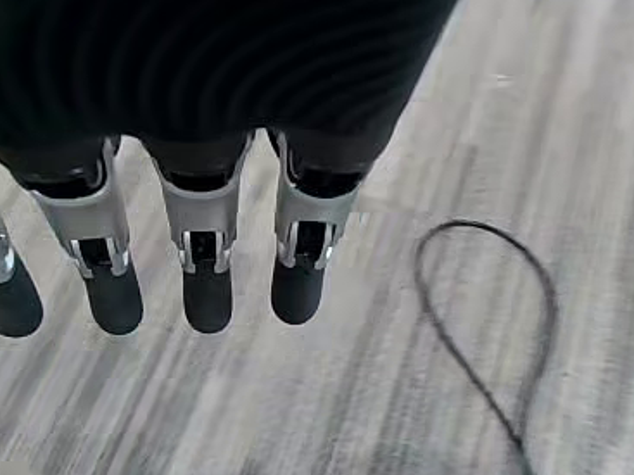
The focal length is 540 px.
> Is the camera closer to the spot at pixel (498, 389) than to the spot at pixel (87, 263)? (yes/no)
no
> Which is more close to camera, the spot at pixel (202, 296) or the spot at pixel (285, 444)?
spot at pixel (202, 296)
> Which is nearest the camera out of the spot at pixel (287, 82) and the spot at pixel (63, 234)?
spot at pixel (287, 82)
